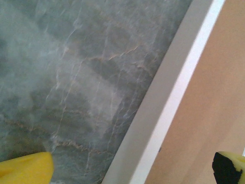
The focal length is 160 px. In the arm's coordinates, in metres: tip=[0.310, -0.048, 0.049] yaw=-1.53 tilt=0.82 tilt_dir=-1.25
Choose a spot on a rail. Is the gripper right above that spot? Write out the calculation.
Rail: at (165, 116)
Going straight down, the gripper lands at: (95, 138)
Offset right in the image ≈ 0.045 m
Offset up in the image ≈ 0.013 m
Image right, in the arm's axes = (cos(yaw), sin(yaw)) = (cos(-1.53), sin(-1.53)) = (0.041, -0.999)
Image up, in the arm's axes = (-sin(yaw), cos(yaw)) = (0.999, 0.041)
Move = offset right × image right + offset up × image up = 0.045 × (0.041, -0.999) + 0.013 × (0.999, 0.041) = (0.015, -0.044) m
Goal = tip + move = (0.310, -0.048) + (0.015, -0.044) = (0.325, -0.092) m
Length of the move = √(0.015² + (-0.044)²) = 0.046 m
Lined up (within 0.02 m)? 0.046 ≥ 0.02, so no
